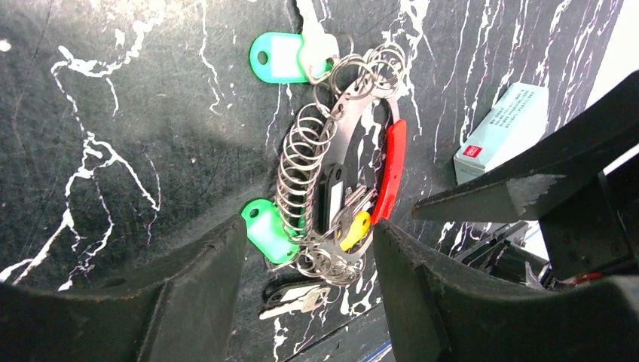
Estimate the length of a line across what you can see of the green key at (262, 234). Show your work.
Real size ≈ 2.0 cm
Endpoints: (251, 241), (282, 224)
Size in the image = √((282 - 251)² + (241 - 224)²) = 35 px
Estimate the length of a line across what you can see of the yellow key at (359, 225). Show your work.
Real size ≈ 3.2 cm
Endpoints: (346, 250), (367, 212)
Size in the image = √((367 - 346)² + (250 - 212)²) = 43 px
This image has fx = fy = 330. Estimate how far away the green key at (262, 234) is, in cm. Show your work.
Depth = focal length × real size / size in the image = 330 × 2.0 / 35 = 18.9 cm
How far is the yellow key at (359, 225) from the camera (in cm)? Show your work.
Depth = focal length × real size / size in the image = 330 × 3.2 / 43 = 24.6 cm
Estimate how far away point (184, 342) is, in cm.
7.9
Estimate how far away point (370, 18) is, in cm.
18.3
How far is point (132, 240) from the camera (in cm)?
14.0
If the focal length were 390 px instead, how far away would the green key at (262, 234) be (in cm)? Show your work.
Depth = focal length × real size / size in the image = 390 × 2.0 / 35 = 22.3 cm
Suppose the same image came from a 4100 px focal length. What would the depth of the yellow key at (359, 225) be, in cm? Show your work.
Depth = focal length × real size / size in the image = 4100 × 3.2 / 43 = 305.1 cm
